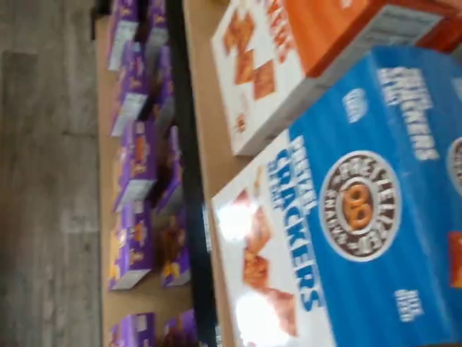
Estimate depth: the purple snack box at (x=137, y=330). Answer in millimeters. 761mm.
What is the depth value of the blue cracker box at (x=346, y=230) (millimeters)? 236mm.
